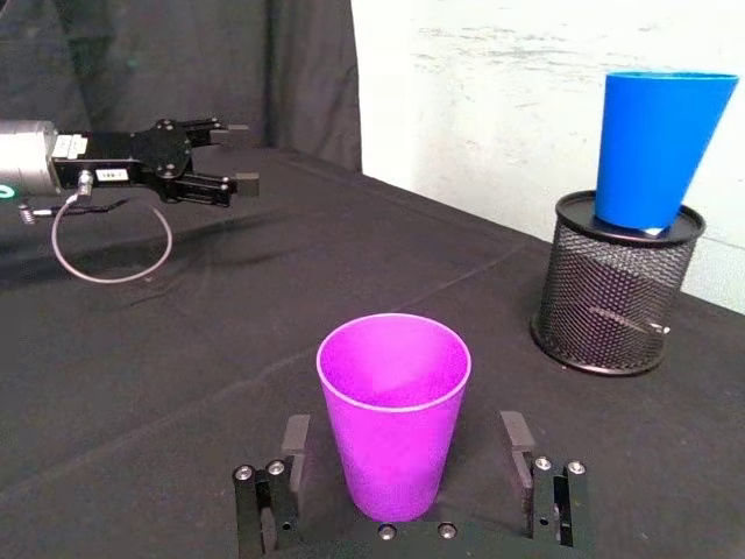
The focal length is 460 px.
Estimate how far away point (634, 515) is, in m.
0.212
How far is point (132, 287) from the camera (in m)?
0.410
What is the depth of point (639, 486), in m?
0.226
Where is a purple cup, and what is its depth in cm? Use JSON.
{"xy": [395, 412], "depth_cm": 16.1}
